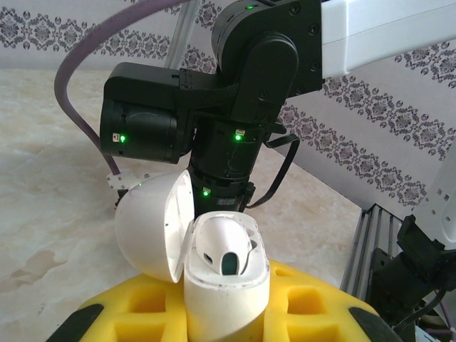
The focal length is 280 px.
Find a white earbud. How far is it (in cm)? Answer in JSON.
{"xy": [222, 240], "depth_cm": 6.4}
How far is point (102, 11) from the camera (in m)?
0.639
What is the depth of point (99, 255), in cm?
30.4
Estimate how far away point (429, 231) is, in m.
0.364
